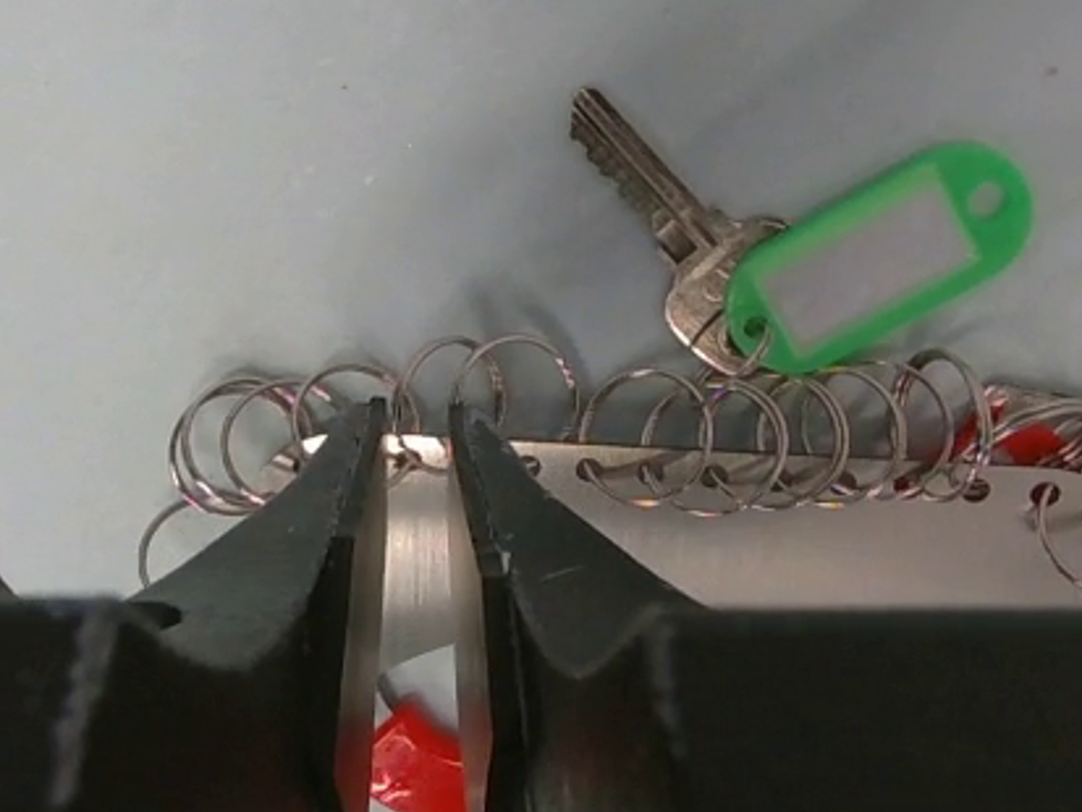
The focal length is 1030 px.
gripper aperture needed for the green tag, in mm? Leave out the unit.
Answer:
23
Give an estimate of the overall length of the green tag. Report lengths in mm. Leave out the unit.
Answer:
50
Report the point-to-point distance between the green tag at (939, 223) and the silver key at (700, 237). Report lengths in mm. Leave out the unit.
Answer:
36
